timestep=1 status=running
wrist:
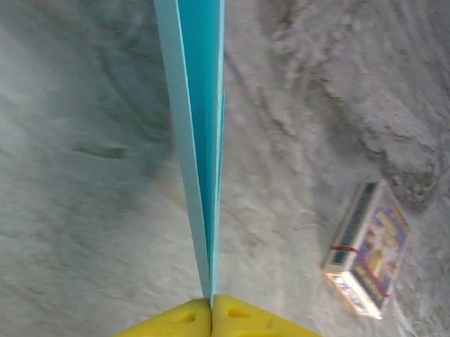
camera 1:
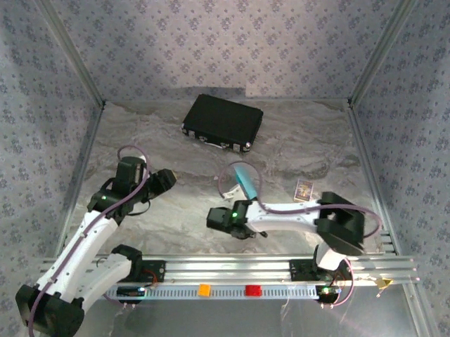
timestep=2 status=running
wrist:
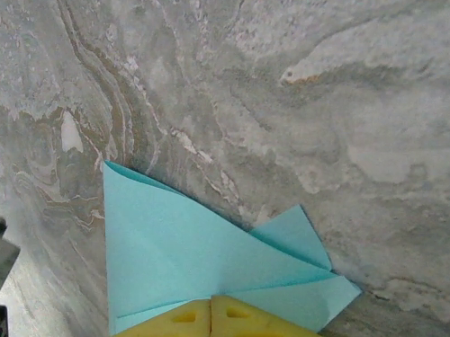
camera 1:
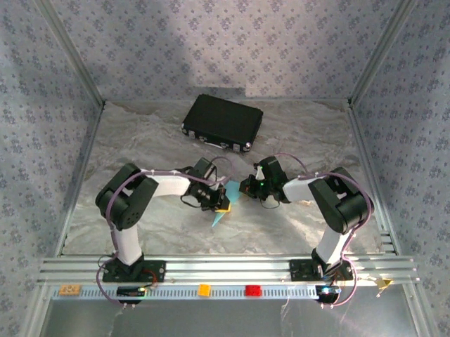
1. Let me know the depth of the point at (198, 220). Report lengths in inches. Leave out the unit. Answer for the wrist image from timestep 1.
3.2
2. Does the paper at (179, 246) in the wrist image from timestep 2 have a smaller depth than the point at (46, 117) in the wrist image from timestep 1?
Yes
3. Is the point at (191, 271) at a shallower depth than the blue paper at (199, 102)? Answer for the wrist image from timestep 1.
No
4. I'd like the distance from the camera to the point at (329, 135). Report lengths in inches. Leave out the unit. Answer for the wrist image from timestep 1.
10.7
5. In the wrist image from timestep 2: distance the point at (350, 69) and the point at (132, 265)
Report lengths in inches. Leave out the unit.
3.7
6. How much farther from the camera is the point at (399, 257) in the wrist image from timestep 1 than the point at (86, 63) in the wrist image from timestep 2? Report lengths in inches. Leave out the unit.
6.1
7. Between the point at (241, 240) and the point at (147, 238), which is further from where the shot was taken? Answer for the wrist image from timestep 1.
point at (241, 240)
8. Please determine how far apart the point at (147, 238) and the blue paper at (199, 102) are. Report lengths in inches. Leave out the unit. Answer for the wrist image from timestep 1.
4.1
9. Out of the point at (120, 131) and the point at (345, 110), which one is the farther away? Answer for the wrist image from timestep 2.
point at (120, 131)
